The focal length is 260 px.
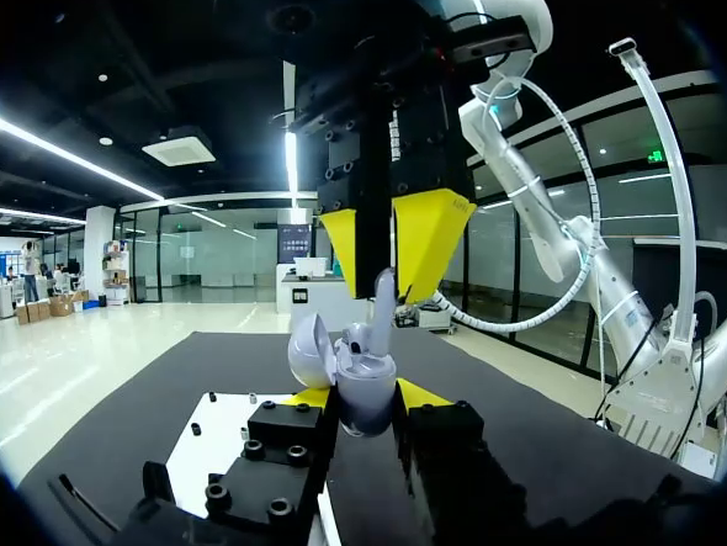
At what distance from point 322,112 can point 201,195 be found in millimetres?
5848

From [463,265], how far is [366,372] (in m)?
3.589

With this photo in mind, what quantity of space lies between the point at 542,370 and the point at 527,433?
1.998m

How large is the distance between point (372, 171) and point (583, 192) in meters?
2.687

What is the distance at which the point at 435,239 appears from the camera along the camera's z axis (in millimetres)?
74

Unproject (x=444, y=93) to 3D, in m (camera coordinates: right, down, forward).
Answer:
(0.025, -0.059, 0.067)

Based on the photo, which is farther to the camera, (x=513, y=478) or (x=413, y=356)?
(x=413, y=356)

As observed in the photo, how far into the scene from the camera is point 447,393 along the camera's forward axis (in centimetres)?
34.0

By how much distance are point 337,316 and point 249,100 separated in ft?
8.535

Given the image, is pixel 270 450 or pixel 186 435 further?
pixel 186 435

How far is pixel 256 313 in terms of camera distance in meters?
3.794

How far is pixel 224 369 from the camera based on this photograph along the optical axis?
16.18 inches

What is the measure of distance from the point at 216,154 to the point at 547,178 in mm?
4455

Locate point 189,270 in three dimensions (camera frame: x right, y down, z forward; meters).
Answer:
(-3.672, -0.091, 4.580)

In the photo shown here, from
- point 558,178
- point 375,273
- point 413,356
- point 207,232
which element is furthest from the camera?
point 207,232

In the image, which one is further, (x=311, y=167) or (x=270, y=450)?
(x=311, y=167)

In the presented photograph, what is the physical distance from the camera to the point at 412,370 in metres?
0.439

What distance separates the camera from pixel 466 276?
332.3 cm

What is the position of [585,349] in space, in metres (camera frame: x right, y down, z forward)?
(1.742, 0.580, 1.411)

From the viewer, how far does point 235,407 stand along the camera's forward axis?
0.914 feet

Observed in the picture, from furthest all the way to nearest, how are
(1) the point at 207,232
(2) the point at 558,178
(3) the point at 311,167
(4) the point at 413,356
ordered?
(1) the point at 207,232
(3) the point at 311,167
(2) the point at 558,178
(4) the point at 413,356

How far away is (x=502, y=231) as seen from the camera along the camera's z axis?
268.9 cm

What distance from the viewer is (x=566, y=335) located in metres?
1.718
